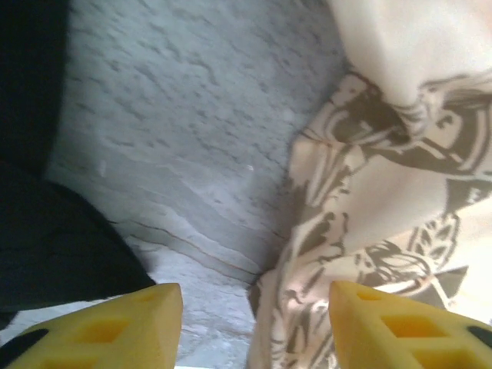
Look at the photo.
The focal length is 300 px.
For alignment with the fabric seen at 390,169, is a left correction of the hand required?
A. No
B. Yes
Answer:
A.
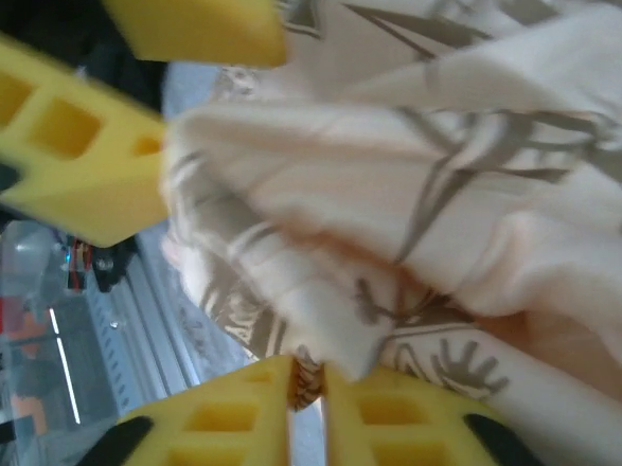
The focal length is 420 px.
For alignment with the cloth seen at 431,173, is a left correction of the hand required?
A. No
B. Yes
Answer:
A.
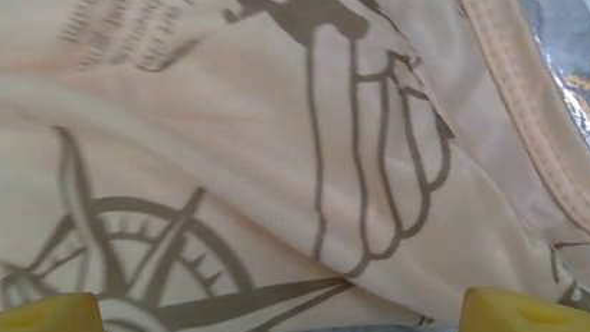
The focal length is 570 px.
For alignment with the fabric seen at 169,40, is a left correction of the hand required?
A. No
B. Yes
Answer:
B.
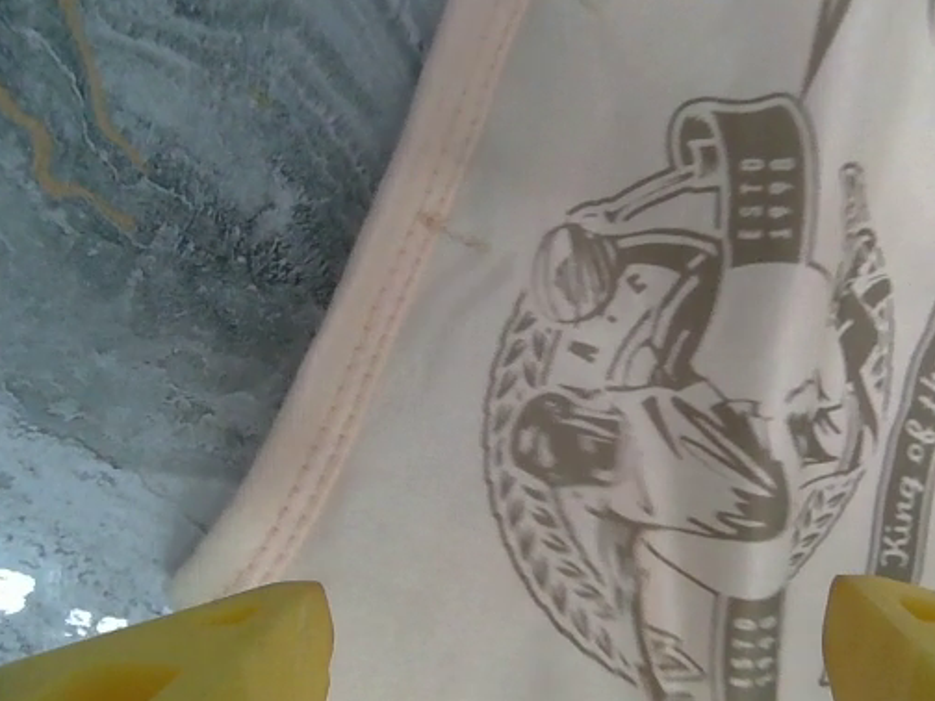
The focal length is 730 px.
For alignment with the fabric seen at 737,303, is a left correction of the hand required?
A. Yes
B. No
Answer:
B.
